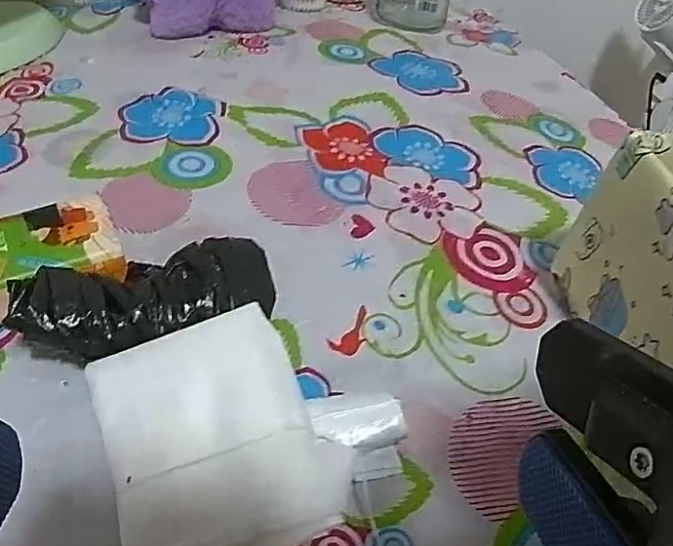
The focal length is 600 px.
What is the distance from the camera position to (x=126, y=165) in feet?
1.140

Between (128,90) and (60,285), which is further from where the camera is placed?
(128,90)

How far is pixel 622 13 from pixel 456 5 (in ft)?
1.134

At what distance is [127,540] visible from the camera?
0.171 metres

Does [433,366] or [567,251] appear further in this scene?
[567,251]

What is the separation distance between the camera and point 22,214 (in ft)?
0.871

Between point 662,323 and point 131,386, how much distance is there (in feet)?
0.680

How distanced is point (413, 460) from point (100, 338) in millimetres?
130

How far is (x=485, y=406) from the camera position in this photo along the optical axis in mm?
249

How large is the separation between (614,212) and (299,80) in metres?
0.286

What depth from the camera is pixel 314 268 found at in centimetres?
29.9

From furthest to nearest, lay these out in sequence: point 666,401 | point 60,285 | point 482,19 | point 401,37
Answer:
point 482,19, point 401,37, point 60,285, point 666,401

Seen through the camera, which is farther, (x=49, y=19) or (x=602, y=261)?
(x=49, y=19)

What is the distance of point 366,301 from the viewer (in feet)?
0.940

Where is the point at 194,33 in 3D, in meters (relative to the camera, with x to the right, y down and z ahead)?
(-0.125, -0.217, 0.503)

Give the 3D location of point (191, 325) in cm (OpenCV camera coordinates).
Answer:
(-5.7, 2.1, 23.2)

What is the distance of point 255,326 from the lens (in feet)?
0.712

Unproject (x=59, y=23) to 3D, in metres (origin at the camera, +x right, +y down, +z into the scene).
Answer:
(-0.262, -0.241, 0.499)

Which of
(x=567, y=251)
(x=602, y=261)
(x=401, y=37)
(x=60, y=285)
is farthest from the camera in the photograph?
(x=401, y=37)

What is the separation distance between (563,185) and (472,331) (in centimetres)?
16.4

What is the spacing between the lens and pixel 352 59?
1.630ft

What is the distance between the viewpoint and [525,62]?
552 millimetres

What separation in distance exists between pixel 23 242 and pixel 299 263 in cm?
13.5
